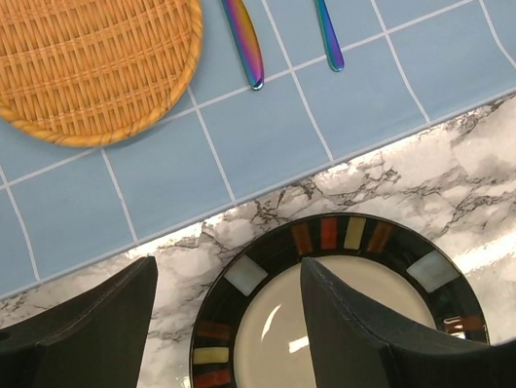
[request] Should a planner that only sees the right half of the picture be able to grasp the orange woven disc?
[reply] no
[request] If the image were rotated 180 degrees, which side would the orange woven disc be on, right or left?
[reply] right
